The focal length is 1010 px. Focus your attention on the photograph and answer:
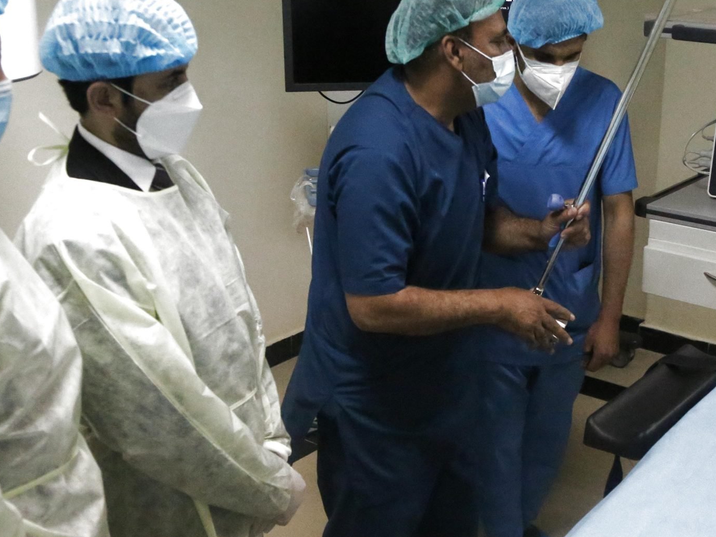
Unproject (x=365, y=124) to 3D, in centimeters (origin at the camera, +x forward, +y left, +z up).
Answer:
(169, -1, 24)

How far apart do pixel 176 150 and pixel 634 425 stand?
2.65ft

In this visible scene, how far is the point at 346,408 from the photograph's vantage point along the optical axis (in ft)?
5.94

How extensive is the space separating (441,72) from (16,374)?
0.94 metres

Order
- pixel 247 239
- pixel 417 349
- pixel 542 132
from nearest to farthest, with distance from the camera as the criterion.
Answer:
pixel 417 349 < pixel 542 132 < pixel 247 239

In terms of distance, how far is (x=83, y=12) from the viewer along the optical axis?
1.34 meters

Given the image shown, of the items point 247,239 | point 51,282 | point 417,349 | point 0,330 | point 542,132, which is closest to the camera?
point 0,330

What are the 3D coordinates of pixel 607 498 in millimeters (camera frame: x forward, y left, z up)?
(1352, -340, -313)

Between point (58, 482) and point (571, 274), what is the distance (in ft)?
4.52

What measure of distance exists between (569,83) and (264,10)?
4.34 ft

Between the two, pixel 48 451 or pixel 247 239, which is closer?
pixel 48 451

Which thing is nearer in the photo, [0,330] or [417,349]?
[0,330]

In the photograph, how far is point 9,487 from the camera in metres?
1.14

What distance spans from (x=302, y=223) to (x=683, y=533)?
6.41 ft

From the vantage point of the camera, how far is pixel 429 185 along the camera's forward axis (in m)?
1.72

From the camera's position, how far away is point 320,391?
6.07 ft

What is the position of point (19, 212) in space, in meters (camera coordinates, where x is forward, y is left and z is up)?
(2.66, 0.88, 0.14)

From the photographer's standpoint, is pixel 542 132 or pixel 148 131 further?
pixel 542 132

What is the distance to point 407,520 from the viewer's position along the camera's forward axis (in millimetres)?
1881

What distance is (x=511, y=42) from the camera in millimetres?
1941

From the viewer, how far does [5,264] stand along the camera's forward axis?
1.13m

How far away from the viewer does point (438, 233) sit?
5.78 feet

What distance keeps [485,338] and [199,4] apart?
1.45 metres
